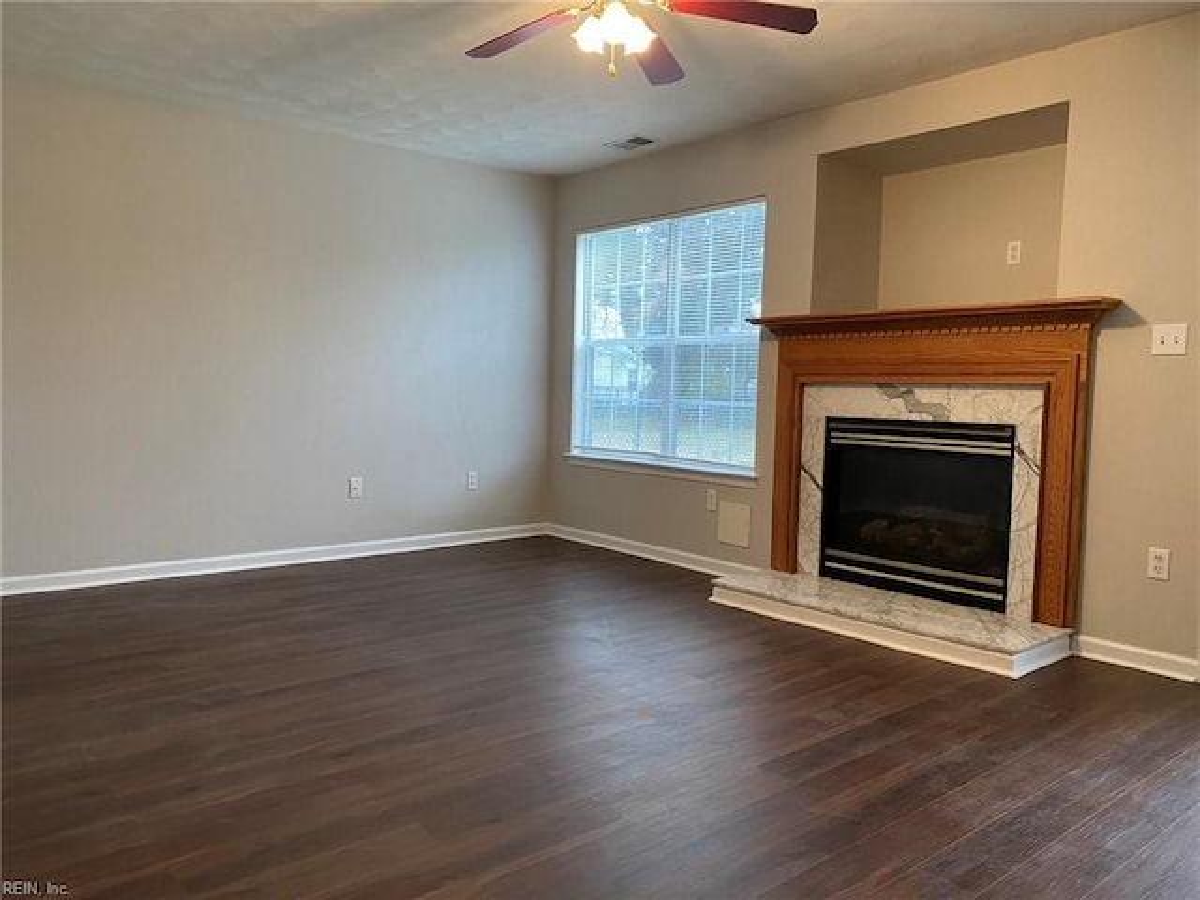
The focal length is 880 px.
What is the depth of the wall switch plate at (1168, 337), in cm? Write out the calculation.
Opposite edges: (1150, 339), (1187, 339)
Real span ~ 14.2 cm
Span in the image = 1187 - 1150 = 37 px
Depth = focal length * real span / span in the image = 880 * 14.2 / 37 = 337.7 cm
